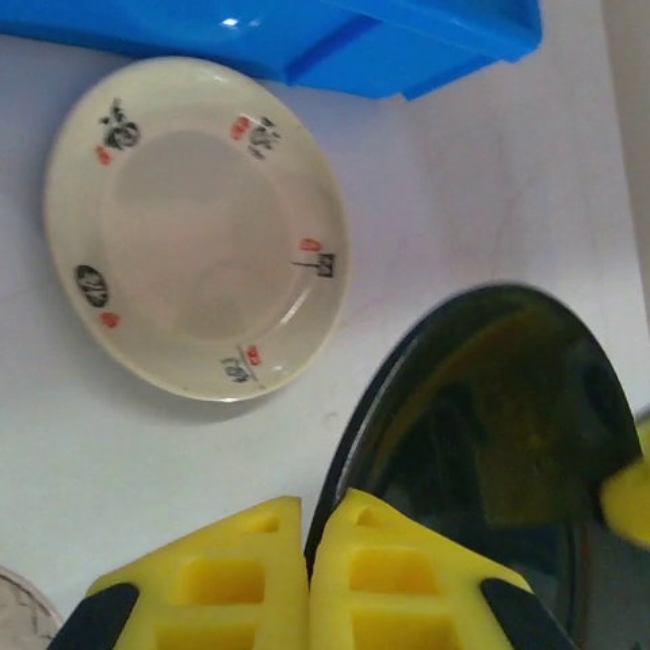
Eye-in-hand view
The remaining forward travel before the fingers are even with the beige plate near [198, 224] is 17 centimeters.
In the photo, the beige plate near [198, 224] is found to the left of the gripper.
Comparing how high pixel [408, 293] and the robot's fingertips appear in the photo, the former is higher.
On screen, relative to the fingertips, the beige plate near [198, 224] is higher.
